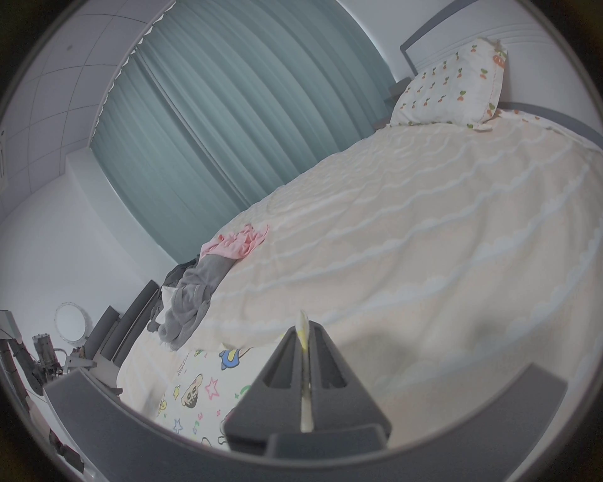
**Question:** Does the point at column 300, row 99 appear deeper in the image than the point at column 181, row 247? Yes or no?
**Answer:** no

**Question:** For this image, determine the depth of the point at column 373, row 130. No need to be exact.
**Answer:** 45 inches or so.

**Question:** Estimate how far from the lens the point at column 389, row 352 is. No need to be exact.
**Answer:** Looks like 4 inches.

